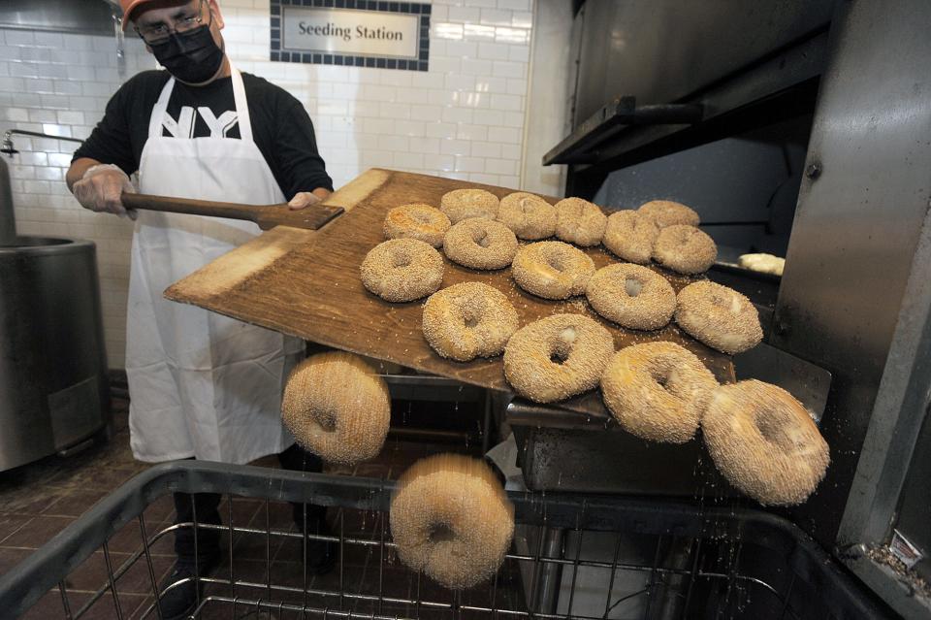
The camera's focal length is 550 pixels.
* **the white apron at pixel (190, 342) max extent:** 31.7 in
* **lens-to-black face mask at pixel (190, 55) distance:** 41.3 in
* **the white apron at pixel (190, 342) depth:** 44.8 in
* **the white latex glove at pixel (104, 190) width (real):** 3.6 in
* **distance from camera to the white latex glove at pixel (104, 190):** 39.5 in
